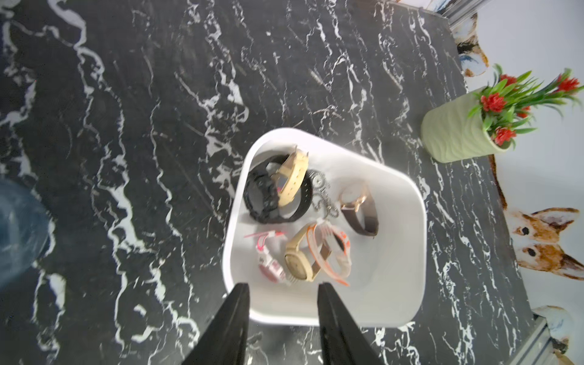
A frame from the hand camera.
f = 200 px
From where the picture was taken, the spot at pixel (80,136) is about 7.4 inches away.
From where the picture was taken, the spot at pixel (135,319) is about 7.2 inches away.
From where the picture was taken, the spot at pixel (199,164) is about 8.8 inches away.
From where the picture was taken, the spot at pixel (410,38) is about 16.6 inches away.
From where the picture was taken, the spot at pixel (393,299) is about 9.8 inches away.
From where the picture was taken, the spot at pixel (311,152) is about 9.2 inches away.
